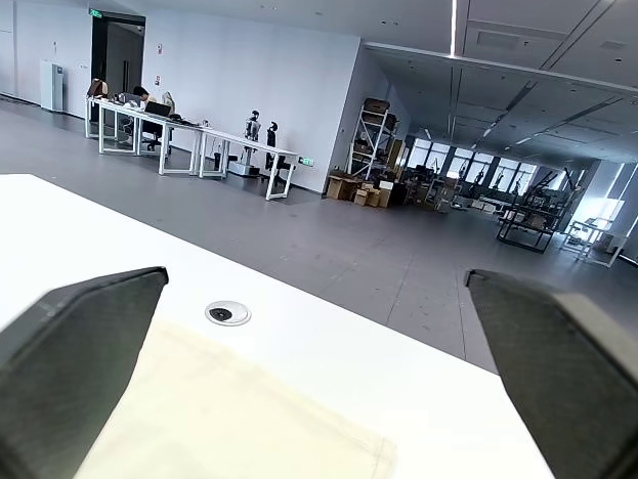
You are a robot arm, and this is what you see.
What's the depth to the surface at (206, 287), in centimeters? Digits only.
44.3
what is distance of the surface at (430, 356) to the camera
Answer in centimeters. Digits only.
40.5
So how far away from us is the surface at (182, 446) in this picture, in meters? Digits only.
0.225
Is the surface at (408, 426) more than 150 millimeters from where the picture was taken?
Yes
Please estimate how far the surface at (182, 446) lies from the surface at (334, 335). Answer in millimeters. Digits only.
218
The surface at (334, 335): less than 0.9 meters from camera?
Yes
